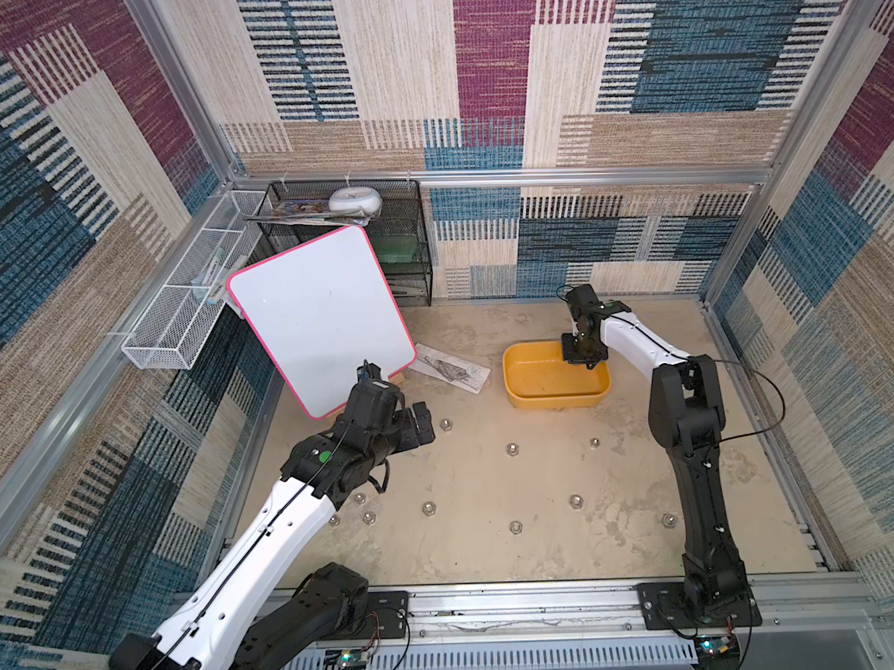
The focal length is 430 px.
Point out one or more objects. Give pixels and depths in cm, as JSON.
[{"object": "black mesh shelf rack", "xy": [390, 212], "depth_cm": 104.4}, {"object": "white round device", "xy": [360, 200], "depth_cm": 90.4}, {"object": "white wire basket", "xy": [173, 330], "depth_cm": 71.6}]
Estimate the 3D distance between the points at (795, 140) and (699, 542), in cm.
81.7
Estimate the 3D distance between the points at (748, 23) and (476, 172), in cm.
55.5
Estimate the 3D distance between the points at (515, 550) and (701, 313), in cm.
82.9
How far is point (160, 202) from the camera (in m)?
0.757
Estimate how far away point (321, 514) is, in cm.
47.9
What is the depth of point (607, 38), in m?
0.764
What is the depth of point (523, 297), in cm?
127.2
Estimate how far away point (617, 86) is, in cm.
82.9
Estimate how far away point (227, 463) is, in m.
0.935
